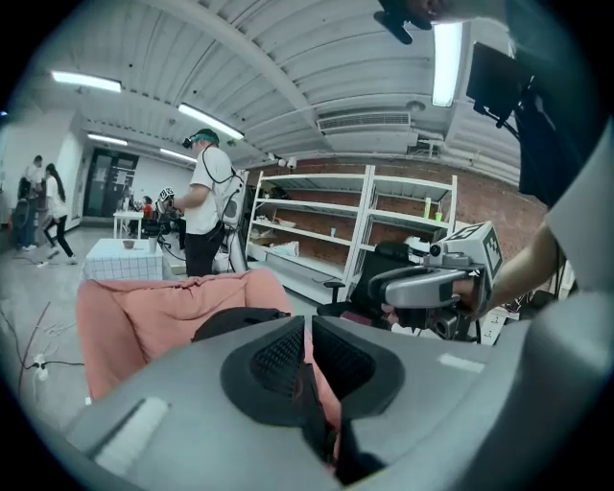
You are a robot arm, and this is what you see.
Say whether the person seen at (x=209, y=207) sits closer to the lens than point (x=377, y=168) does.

Yes

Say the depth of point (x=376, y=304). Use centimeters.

124.9 cm.

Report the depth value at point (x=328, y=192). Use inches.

Approximately 103.4 in.

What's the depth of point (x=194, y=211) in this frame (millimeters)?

Close to 833 mm.

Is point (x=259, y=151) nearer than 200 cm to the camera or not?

No

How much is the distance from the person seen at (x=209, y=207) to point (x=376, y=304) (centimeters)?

That's roughly 159.2 cm.

